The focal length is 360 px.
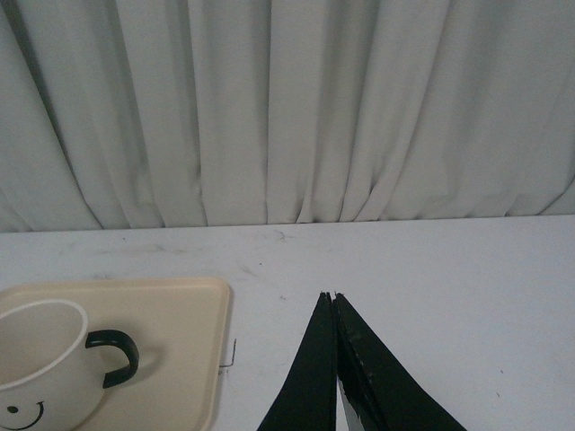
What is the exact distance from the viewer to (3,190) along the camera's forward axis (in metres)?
0.543

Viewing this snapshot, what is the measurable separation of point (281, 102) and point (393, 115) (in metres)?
0.154

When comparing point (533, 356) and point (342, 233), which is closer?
point (533, 356)

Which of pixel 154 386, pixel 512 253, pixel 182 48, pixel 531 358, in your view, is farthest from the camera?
pixel 512 253

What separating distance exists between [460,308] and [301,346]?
447 mm

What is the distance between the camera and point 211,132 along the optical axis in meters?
0.495

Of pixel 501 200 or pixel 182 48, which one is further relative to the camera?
pixel 501 200

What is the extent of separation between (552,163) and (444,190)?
17.2cm

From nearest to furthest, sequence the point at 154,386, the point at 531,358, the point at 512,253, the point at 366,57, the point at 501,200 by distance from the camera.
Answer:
the point at 154,386 < the point at 531,358 < the point at 366,57 < the point at 512,253 < the point at 501,200

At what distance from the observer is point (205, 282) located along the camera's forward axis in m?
0.486

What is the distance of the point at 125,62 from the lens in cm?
44.4

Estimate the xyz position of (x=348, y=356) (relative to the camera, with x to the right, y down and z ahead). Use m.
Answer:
(0.013, 0.030, 0.078)

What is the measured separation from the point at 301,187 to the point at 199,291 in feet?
0.718

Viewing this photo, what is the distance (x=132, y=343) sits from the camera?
329 mm

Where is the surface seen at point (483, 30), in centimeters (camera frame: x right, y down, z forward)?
(24.9, -24.1, 45.1)

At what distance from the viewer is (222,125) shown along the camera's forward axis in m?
0.492

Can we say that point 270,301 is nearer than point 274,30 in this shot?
No

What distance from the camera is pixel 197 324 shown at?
430 mm

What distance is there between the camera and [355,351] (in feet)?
0.246

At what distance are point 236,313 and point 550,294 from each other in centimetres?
41.8

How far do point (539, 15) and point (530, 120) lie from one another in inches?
5.47

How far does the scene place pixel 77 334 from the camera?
0.334 meters

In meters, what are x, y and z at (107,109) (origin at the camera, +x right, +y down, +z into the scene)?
(-0.235, -0.144, 0.462)
